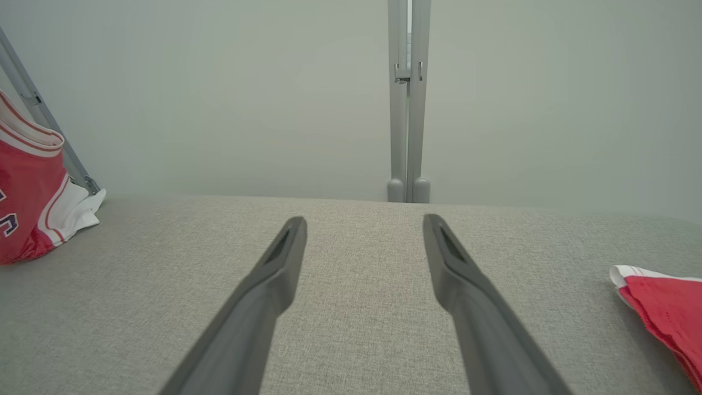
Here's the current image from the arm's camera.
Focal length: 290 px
Check: the surface at column 58, row 166 nearer than 33 inches to camera? Answer: Yep.
Estimate depth: the surface at column 203, row 116. Measure in inches. Answer: 27.5 inches.
please estimate depth for the surface at column 350, row 275
Measure in inches. Answer: 11.3 inches.
From the camera's viewpoint, is the surface at column 109, row 378 closer in than the surface at column 84, row 323? Answer: Yep.
How far from the camera would you say the surface at column 329, row 373 is? Measure in inches. Answer: 8.2 inches.
